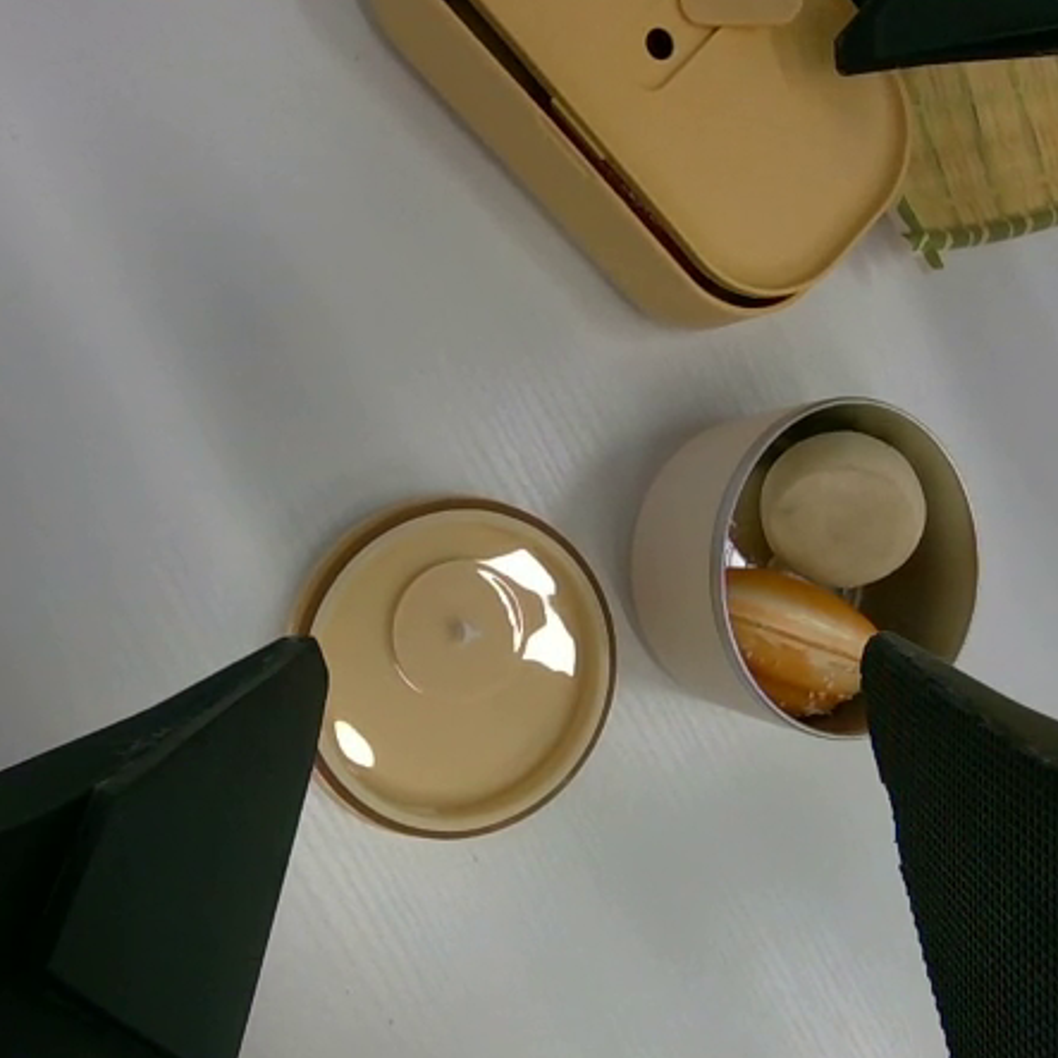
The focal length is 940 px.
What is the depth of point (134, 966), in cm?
9.1
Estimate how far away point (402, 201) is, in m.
0.310
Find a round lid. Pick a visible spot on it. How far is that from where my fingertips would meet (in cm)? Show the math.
Where the fingertips would meet: pixel (584, 659), depth ~ 14.9 cm
Round lid: pixel (462, 626), depth ~ 30.8 cm
Ahead = object depth - fingertip depth = 30.8 - 14.9 = 15.9 cm
Right of the fingertips ~ -3.9 cm
Down from the fingertips ~ 1.0 cm
Total distance = sqrt(ahead**2 + right**2 + down**2) = sqrt(15.9**2 + (-3.9)**2 + 1.0**2) = 16.4 cm
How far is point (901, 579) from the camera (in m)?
0.354
